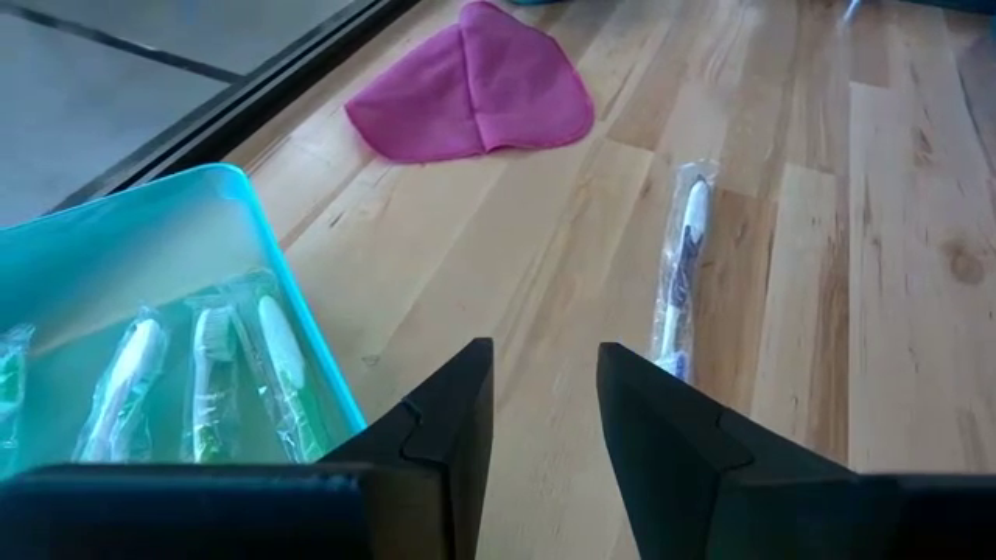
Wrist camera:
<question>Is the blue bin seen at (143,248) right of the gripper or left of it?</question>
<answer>The blue bin seen at (143,248) is positioned to the gripper's left.</answer>
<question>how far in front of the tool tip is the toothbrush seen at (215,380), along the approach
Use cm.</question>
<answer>The remaining forward travel before the fingers are even with the toothbrush seen at (215,380) is 10.8 cm.</answer>
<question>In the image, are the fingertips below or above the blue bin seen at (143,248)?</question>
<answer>In the image, the fingertips are below the blue bin seen at (143,248).</answer>
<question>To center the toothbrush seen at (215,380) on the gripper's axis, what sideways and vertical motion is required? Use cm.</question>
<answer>The sideways and vertical offset from the gripper's axis to the toothbrush seen at (215,380) is 14.5 cm left and 6.7 cm down.</answer>
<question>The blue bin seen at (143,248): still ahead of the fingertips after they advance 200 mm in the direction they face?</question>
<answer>nope</answer>
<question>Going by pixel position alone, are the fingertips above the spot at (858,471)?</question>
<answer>Yep.</answer>
